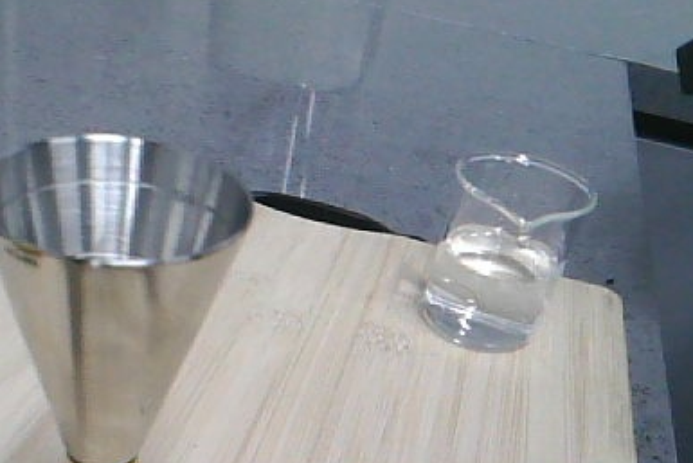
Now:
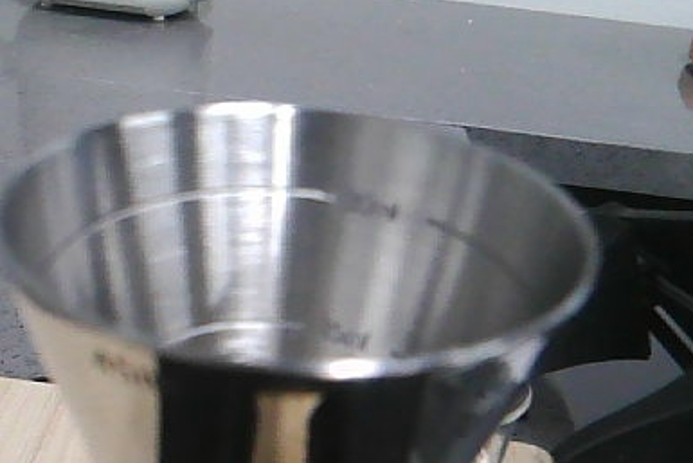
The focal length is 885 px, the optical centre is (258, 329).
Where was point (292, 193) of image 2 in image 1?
moved
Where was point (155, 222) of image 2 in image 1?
moved
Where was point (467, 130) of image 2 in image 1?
[629, 64]
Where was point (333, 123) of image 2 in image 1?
moved
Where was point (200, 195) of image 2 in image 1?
moved
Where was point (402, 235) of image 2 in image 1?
moved
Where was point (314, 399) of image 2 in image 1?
moved
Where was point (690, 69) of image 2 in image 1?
out of view
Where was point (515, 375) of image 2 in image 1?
moved
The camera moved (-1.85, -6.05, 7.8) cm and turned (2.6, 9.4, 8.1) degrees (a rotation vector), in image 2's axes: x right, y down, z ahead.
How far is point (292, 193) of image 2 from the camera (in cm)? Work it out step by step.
Match in image 1: it moved, so can't triangulate
Depth ≈ 9.7 cm
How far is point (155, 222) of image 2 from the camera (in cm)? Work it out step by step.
Match in image 1: it moved, so can't triangulate
Depth ≈ 9.3 cm
